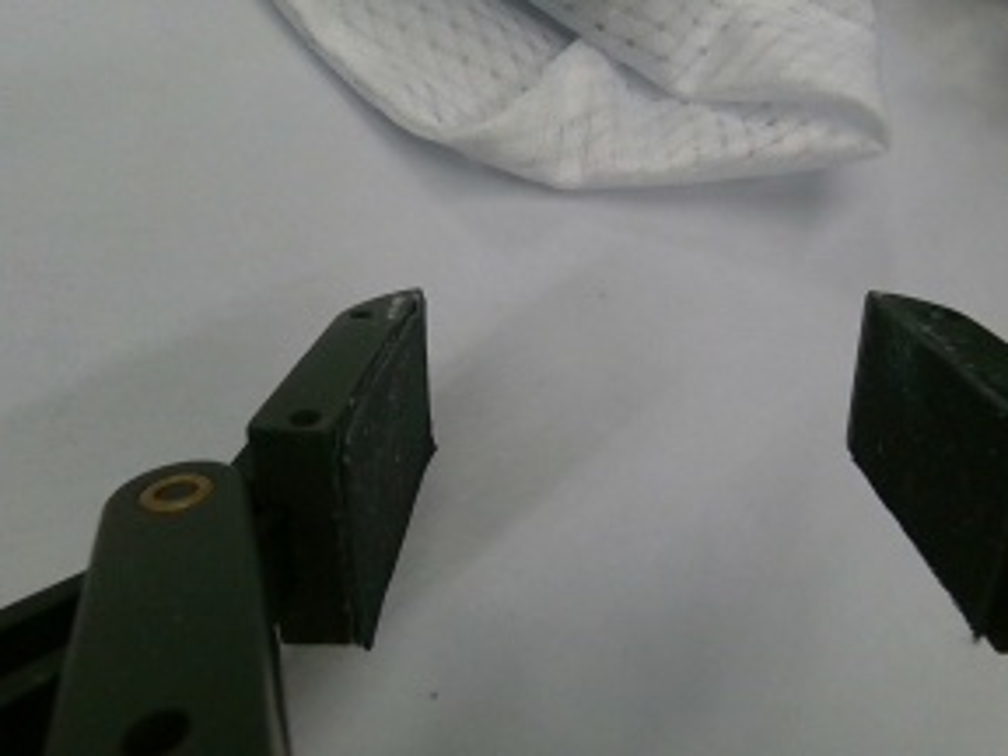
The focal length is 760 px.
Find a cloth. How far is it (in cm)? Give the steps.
Location: (596, 57)
Edges: (313, 52), (876, 52)
Apparent size = 876 - 313 = 563 px
Physical size ≈ 12.4 cm
Depth = focal length × physical size / apparent size = 760 × 12.4 / 563 = 16.7 cm
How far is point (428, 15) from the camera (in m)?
0.163
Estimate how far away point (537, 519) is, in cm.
12.7
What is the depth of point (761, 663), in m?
0.130
